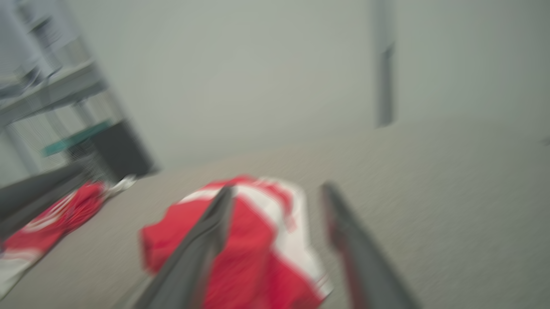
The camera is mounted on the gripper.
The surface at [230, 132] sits 33.4 in from the camera.
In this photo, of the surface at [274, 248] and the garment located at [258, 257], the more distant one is the surface at [274, 248].
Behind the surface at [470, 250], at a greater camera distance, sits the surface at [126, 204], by 10.8 in.
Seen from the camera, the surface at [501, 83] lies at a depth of 24.6 in.
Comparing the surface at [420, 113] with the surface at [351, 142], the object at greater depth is the surface at [420, 113].
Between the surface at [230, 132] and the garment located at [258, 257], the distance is 28.7 in.
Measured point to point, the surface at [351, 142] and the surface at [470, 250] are 11.1 in apart.
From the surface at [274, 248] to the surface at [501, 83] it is 35.4 in.
